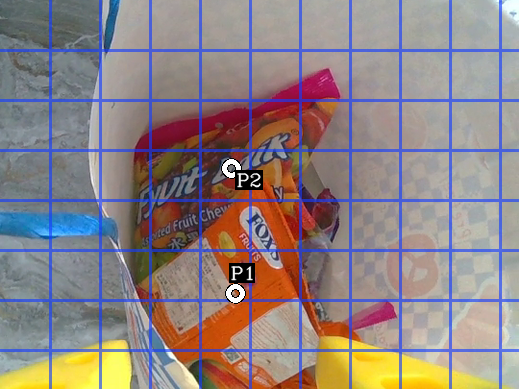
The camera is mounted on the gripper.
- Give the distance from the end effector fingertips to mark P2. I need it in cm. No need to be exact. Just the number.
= 20
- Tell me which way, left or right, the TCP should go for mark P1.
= right
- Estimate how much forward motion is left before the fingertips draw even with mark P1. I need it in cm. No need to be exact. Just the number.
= 13
